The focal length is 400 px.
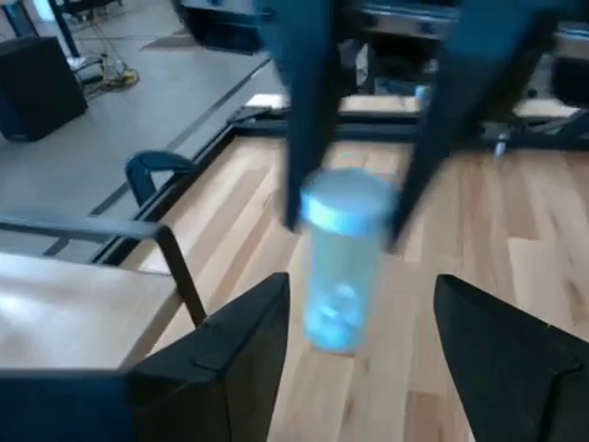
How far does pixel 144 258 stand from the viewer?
17.96 inches

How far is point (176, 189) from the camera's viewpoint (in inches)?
21.38

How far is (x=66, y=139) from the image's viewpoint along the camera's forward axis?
9.498 ft

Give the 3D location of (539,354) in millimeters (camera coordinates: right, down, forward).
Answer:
(40, 22, 60)

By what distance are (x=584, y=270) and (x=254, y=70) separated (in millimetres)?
3593

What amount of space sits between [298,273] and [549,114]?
17.63 inches

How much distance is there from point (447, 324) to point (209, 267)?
1.190 ft

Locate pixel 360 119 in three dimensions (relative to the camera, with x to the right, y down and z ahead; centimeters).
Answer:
(10.9, -16.6, 64.5)

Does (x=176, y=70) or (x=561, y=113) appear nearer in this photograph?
(x=561, y=113)

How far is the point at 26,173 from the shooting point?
255.3 cm

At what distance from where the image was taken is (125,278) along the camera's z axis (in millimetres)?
218

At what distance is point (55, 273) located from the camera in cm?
22.9

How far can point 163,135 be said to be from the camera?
274.4 cm

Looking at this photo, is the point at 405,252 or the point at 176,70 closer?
the point at 405,252

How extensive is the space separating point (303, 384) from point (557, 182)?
39.7 centimetres

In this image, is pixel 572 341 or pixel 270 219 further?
pixel 270 219

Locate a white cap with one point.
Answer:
[347, 203]

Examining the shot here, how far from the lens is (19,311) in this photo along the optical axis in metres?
0.21
